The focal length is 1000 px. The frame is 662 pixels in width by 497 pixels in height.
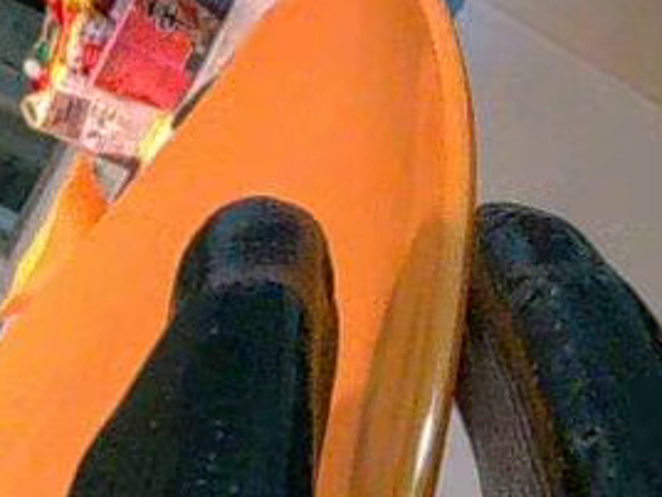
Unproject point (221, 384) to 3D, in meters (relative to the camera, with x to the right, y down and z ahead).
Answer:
(-0.008, 0.009, 0.070)

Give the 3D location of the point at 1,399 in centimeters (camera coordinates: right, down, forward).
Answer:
(-8.1, 3.7, 24.7)

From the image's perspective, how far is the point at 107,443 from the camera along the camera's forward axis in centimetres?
7.0

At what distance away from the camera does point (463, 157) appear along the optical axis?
9.9cm

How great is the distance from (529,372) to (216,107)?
0.163m

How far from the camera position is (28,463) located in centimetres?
21.9

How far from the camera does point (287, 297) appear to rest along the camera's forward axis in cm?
8.0

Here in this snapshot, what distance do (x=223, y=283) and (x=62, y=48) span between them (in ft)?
3.286

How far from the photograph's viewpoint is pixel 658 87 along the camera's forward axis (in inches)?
20.80

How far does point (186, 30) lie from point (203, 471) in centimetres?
87.1

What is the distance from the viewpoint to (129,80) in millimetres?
906

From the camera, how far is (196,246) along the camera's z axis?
92 millimetres

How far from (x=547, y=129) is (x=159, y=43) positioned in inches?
17.66

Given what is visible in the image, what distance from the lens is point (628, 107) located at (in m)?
0.544

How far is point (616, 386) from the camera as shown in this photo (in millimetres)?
69

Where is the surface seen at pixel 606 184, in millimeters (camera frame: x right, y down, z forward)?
(157, -37, 573)
